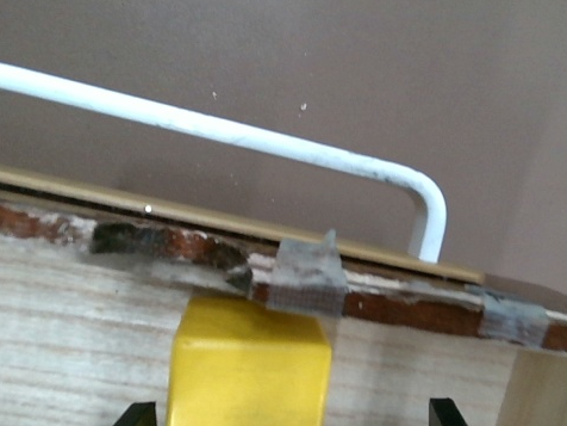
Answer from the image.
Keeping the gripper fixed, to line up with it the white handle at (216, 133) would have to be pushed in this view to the right.
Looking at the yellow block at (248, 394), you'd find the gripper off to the right in this shot.
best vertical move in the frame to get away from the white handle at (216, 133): down
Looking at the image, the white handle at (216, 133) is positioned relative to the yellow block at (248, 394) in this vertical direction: up.
